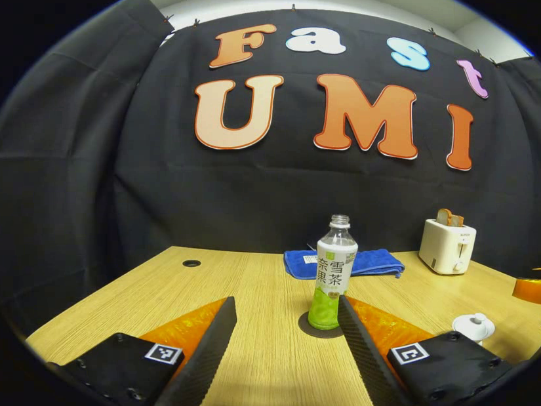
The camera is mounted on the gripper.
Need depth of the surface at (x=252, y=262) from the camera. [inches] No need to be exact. Around 8 in.
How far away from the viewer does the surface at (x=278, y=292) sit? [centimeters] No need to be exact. Around 14 cm.
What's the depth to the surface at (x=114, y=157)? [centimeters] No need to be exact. Around 20 cm.
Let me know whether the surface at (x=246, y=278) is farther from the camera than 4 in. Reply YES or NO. YES.
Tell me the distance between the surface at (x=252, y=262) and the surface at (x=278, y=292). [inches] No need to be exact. Around 2 in.
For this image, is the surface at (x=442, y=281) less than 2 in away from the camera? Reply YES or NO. NO.
